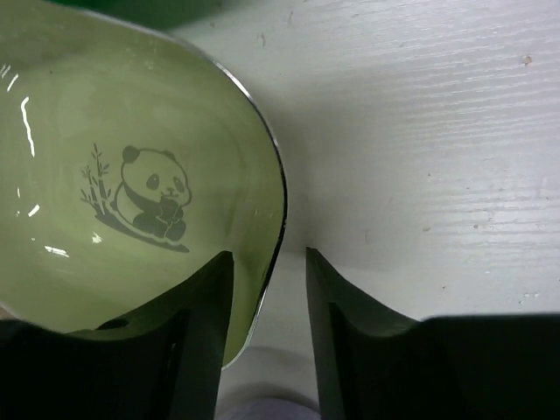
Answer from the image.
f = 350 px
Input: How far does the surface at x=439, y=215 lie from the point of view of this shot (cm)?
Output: 13.4 cm
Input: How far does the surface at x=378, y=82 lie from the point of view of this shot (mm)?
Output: 119 mm
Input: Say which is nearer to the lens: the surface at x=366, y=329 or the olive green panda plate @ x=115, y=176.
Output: The surface at x=366, y=329
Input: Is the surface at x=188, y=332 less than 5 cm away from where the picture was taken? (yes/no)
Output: No
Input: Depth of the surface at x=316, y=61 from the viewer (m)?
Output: 0.120 m
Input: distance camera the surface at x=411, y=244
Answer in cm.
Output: 14.1 cm
